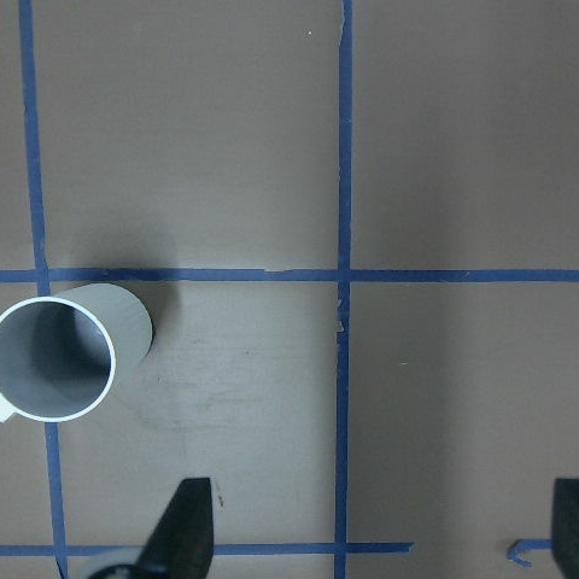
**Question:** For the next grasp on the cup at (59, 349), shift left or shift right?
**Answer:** Left

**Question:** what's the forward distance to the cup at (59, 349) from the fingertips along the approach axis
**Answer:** ~11.0 inches

